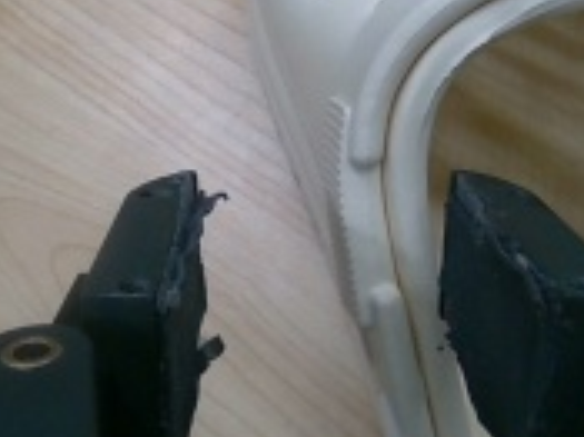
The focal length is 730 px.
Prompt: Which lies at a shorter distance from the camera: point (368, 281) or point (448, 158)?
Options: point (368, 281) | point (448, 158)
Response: point (368, 281)

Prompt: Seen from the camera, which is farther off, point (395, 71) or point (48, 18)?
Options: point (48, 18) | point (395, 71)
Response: point (48, 18)

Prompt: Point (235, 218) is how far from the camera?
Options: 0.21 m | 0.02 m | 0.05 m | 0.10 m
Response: 0.21 m

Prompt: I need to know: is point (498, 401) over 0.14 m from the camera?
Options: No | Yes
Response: No

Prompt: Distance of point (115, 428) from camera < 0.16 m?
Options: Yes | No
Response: Yes

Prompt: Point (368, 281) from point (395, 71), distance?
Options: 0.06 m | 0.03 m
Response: 0.03 m

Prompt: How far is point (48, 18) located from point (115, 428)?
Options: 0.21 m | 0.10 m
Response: 0.21 m

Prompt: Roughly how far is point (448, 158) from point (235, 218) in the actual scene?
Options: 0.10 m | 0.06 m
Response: 0.06 m

